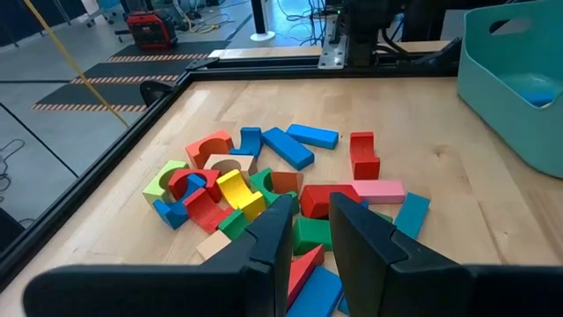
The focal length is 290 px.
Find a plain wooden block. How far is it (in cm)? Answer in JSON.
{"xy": [212, 243], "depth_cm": 27.6}
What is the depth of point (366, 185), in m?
0.33
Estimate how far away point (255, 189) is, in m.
0.34
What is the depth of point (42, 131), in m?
2.34
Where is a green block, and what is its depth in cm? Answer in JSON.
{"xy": [235, 223], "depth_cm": 29.8}
